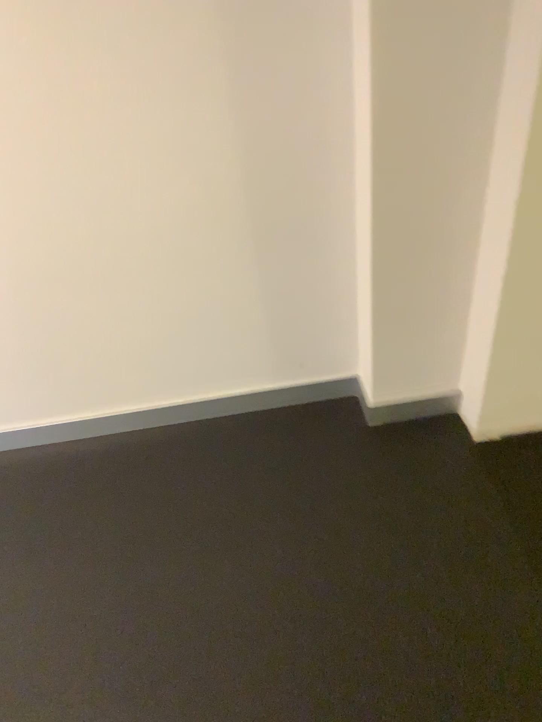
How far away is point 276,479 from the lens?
5.33ft

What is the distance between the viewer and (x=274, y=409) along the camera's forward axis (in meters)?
1.80

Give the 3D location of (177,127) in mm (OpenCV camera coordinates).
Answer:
(-194, -479, 1234)

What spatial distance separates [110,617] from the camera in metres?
1.39

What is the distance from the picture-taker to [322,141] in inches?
50.4

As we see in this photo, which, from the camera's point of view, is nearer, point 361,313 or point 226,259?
point 226,259

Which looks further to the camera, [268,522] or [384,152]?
[268,522]

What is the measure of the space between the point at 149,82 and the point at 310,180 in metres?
0.39

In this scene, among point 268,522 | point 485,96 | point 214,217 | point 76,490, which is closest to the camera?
point 485,96

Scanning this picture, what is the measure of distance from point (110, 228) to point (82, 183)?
0.12 m

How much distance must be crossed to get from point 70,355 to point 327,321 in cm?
70

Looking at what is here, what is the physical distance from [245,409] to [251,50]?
0.99 m

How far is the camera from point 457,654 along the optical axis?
125cm

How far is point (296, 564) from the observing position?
4.71ft

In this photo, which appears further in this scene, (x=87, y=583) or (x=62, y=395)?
(x=62, y=395)

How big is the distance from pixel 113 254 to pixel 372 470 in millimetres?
872

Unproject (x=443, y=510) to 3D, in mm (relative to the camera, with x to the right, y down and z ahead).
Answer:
(428, 379, 1496)

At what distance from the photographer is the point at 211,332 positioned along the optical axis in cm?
161

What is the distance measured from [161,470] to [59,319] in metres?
0.51

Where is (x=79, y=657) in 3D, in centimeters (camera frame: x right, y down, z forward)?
(-43, 66, 133)

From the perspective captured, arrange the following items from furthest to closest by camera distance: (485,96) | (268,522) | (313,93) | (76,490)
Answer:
(76,490)
(268,522)
(313,93)
(485,96)

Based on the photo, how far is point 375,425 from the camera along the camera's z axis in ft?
5.64

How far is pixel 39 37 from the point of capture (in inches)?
43.5
